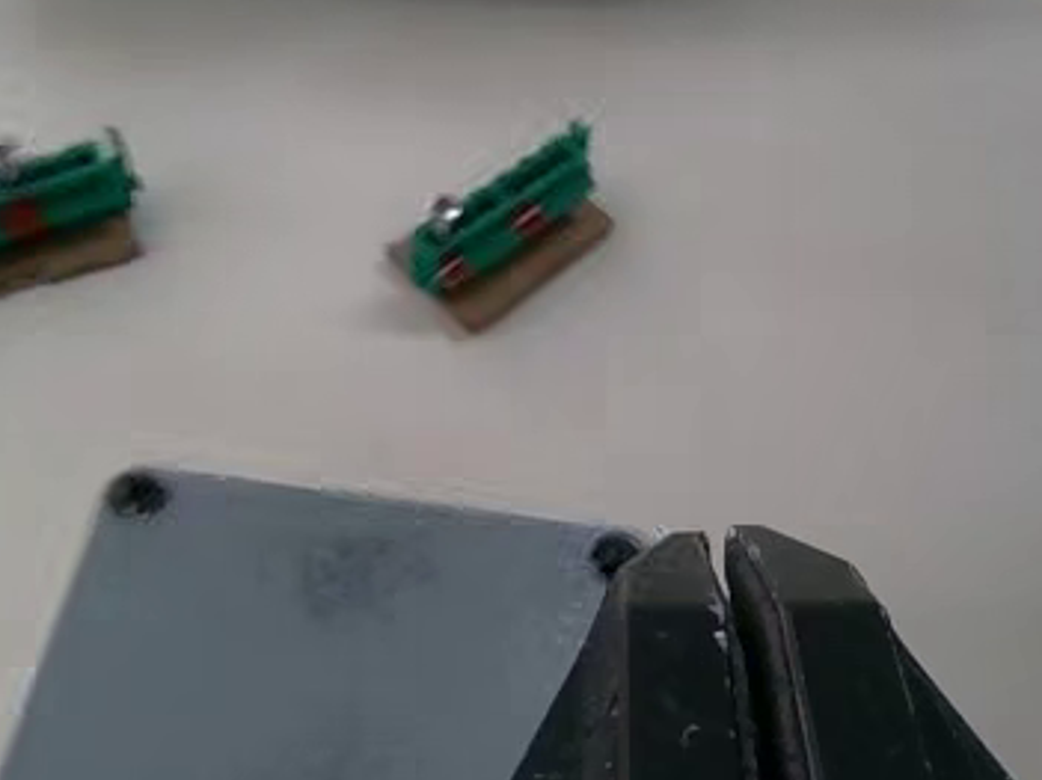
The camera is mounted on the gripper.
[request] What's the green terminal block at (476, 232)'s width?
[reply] Around 14 mm
